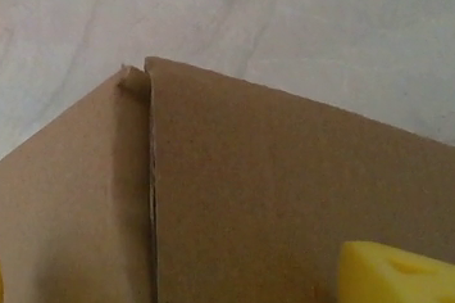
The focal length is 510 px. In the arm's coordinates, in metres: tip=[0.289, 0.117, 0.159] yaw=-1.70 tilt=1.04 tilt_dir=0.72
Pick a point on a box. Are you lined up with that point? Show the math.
Box: pixel (169, 225)
Going straight down, the gripper lands at: (167, 270)
Error right in the image ~ 0.010 m
Error up in the image ~ 0.009 m
Image right, in the arm's axes = (cos(yaw), sin(yaw)) = (cos(-1.70), sin(-1.70)) = (-0.129, -0.992)
Image up, in the arm's axes = (-sin(yaw), cos(yaw)) = (0.992, -0.129)
Move = error right * image right + error up * image up = 0.010 * (-0.129, -0.992) + 0.009 * (0.992, -0.129) = (0.008, -0.011) m
New position = tip + move = (0.289, 0.117) + (0.008, -0.011) = (0.297, 0.106) m
Length of the move = sqrt(0.008**2 + (-0.011)**2) = 0.014 m
Lined up (within 0.02 m)? 0.014 < 0.02, so yes
